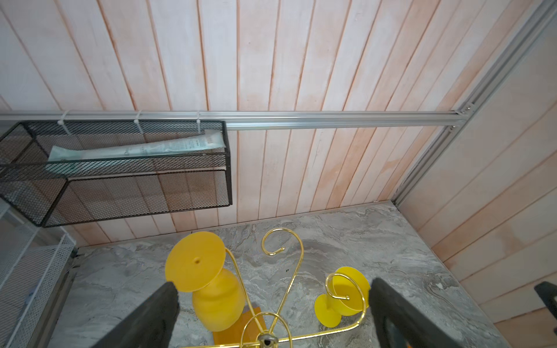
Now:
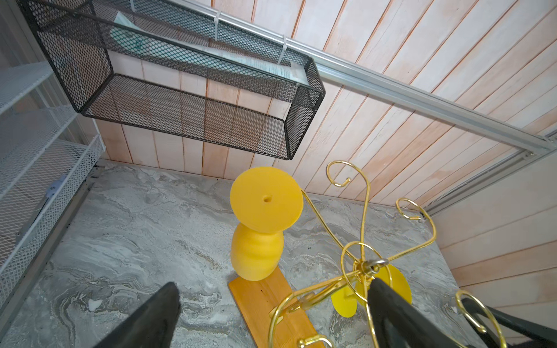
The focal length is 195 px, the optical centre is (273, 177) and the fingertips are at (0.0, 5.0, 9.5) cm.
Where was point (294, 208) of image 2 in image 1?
[218, 263]
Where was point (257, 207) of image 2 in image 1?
[191, 270]
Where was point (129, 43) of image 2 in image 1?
[63, 170]
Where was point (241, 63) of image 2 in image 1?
[155, 154]
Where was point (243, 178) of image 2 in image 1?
[177, 247]
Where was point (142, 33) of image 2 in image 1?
[71, 161]
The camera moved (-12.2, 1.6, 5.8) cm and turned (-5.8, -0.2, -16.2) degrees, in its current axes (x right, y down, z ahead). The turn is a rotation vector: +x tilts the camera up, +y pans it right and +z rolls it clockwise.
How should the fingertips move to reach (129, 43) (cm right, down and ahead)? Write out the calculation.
Same point in image 1: (63, 170)
Lens distortion: small
Corrected for the turn = (63, 170) rotated by (5.8, 0.2, 16.2) degrees = (73, 91)
Disparity in x = 73 - 129 = -56 px
Pixels from centre = 73 - 273 = -200 px
Depth = (focal length * move right - pixels from centre * move ahead) / disparity = (195 * (-12.2) - (-200) * 5.8) / (-56) = (-2379 - (-1160)) / (-56) = -1219 / (-56) = 21.8 cm
Right of the camera ≈ -16.1 cm
Down from the camera ≈ -14.1 cm
From the fingertips = (right, down, depth) - fingertips = (-16.1, -14.1, 21.8) - (0.0, 5.0, 9.5) = (-16.1, -19.1, 12.3) cm
Between the fingers? no
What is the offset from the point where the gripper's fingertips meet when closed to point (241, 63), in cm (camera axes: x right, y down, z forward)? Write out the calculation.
Same point in image 1: (155, 154)
Lens distortion: small
Corrected for the turn = (155, 154) rotated by (5.8, 0.2, 16.2) degrees = (167, 101)
Disparity in x = 167 - 241 = -74 px
Pixels from centre = 167 - 273 = -106 px
Depth = (focal length * move right - pixels from centre * move ahead) / disparity = (195 * (-12.2) - (-106) * 5.8) / (-74) = (-2379 - (-614.8)) / (-74) = -1764.2 / (-74) = 23.8 cm
Right of the camera ≈ -3.9 cm
Down from the camera ≈ -13.0 cm
From the fingertips = (right, down, depth) - fingertips = (-3.9, -13.0, 23.8) - (0.0, 5.0, 9.5) = (-3.9, -18.0, 14.3) cm
Between the fingers? no
